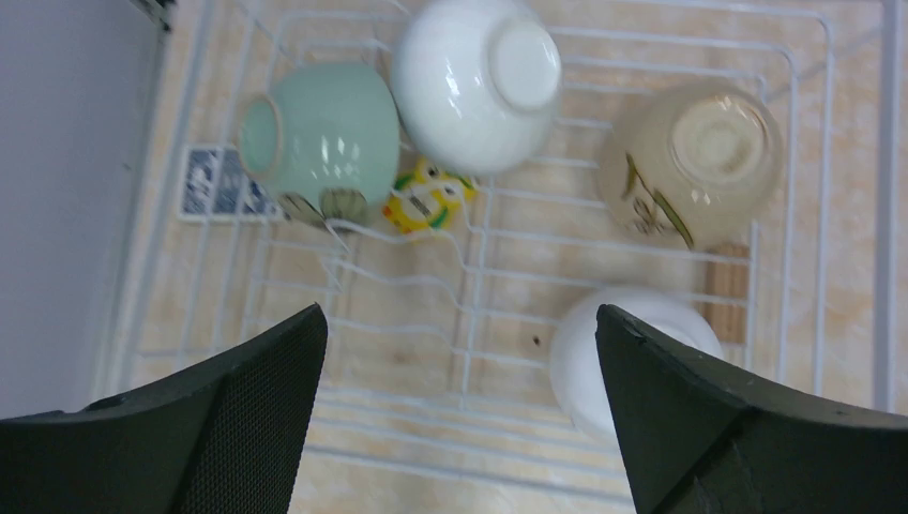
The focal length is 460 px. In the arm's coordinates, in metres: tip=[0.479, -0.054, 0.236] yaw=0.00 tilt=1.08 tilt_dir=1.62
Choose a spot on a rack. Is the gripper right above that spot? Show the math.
Rack: at (472, 269)
Spot straight below the gripper: (488, 337)
Gap right in the picture ≈ -0.012 m
Gap up in the picture ≈ 0.052 m
Picture right, in the arm's axes = (cos(yaw), sin(yaw)) = (cos(0.00), sin(0.00)) = (1.000, 0.000)
Picture up, in the arm's axes = (-sin(yaw), cos(yaw)) = (0.000, 1.000)
Move = gap right · picture right + gap up · picture up = -0.012 · (1.000, 0.000) + 0.052 · (0.000, 1.000) = (-0.012, 0.052) m
Target = tip + move = (0.479, -0.054) + (-0.012, 0.052) = (0.467, -0.002) m
Length of the move = √((-0.012)² + 0.052²) = 0.053 m
Lined up (within 0.02 m)? 0.053 ≥ 0.02, so no
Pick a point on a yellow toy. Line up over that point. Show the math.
Yellow toy: at (428, 197)
Spot straight below the gripper: (488, 337)
Gap right in the picture ≈ -0.044 m
Gap up in the picture ≈ 0.106 m
Picture right, in the arm's axes = (cos(yaw), sin(yaw)) = (cos(0.00), sin(0.00)) = (1.000, 0.000)
Picture up, in the arm's axes = (-sin(yaw), cos(yaw)) = (0.000, 1.000)
Move = gap right · picture right + gap up · picture up = -0.044 · (1.000, 0.000) + 0.106 · (0.000, 1.000) = (-0.044, 0.106) m
Target = tip + move = (0.479, -0.054) + (-0.044, 0.106) = (0.435, 0.052) m
Length of the move = √((-0.044)² + 0.106²) = 0.115 m
Already lined up (within 0.02 m)? 0.115 ≥ 0.02, so no
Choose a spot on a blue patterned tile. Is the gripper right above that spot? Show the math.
Blue patterned tile: at (225, 183)
Spot straight below the gripper: (488, 337)
Gap right in the picture ≈ -0.211 m
Gap up in the picture ≈ 0.122 m
Picture right, in the arm's axes = (cos(yaw), sin(yaw)) = (cos(0.00), sin(0.00)) = (1.000, 0.000)
Picture up, in the arm's axes = (-sin(yaw), cos(yaw)) = (0.000, 1.000)
Move = gap right · picture right + gap up · picture up = -0.211 · (1.000, 0.000) + 0.122 · (0.000, 1.000) = (-0.211, 0.122) m
Target = tip + move = (0.479, -0.054) + (-0.211, 0.122) = (0.268, 0.068) m
Length of the move = √((-0.211)² + 0.122²) = 0.244 m
Lined up (within 0.02 m)? 0.244 ≥ 0.02, so no
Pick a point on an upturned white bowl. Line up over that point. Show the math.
Upturned white bowl: at (477, 80)
Spot straight below the gripper: (488, 337)
Gap right in the picture ≈ 0.000 m
Gap up in the picture ≈ 0.137 m
Picture right, in the arm's axes = (cos(yaw), sin(yaw)) = (cos(0.00), sin(0.00)) = (1.000, 0.000)
Picture up, in the arm's axes = (-sin(yaw), cos(yaw)) = (0.000, 1.000)
Move = gap right · picture right + gap up · picture up = 0.000 · (1.000, 0.000) + 0.137 · (0.000, 1.000) = (0.000, 0.137) m
Target = tip + move = (0.479, -0.054) + (0.000, 0.137) = (0.479, 0.083) m
Length of the move = √(0.000² + 0.137²) = 0.137 m
Already lined up (within 0.02 m)? 0.137 ≥ 0.02, so no
